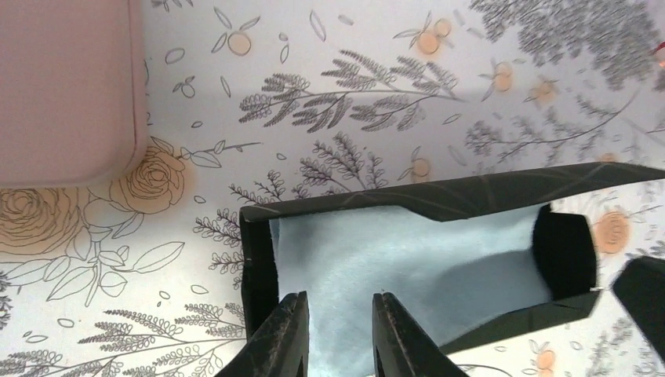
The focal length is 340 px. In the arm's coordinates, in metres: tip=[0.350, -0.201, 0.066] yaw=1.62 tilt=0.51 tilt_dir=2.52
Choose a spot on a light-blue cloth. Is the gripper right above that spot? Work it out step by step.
Light-blue cloth: pixel (456, 266)
Where the gripper would land: (314, 279)
Error right in the picture ≈ 0.070 m
Error up in the picture ≈ -0.005 m (measured parallel to the ground, though from here the point appears above the landing spot)
Picture right, in the arm's axes = (cos(yaw), sin(yaw)) = (cos(1.62), sin(1.62)) = (-0.049, 0.999)
Picture up, in the arm's axes = (-sin(yaw), cos(yaw)) = (-0.999, -0.049)
Move = error right × picture right + error up × picture up = 0.070 × (-0.049, 0.999) + (-0.005) × (-0.999, -0.049) = (0.002, 0.070) m
New position = tip + move = (0.350, -0.201) + (0.002, 0.070) = (0.352, -0.131) m
Distance to move = √(0.002² + 0.070²) = 0.070 m
Lined up (within 0.02 m)? 0.070 ≥ 0.02, so no
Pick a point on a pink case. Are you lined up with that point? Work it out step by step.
Pink case: pixel (72, 68)
Where the gripper would land: (314, 279)
Error right in the picture ≈ -0.071 m
Error up in the picture ≈ 0.070 m
Picture right, in the arm's axes = (cos(yaw), sin(yaw)) = (cos(1.62), sin(1.62)) = (-0.049, 0.999)
Picture up, in the arm's axes = (-sin(yaw), cos(yaw)) = (-0.999, -0.049)
Move = error right × picture right + error up × picture up = -0.071 × (-0.049, 0.999) + 0.070 × (-0.999, -0.049) = (-0.066, -0.074) m
New position = tip + move = (0.350, -0.201) + (-0.066, -0.074) = (0.284, -0.275) m
Distance to move = √((-0.066)² + (-0.074)²) = 0.099 m
Lined up (within 0.02 m)? 0.099 ≥ 0.02, so no
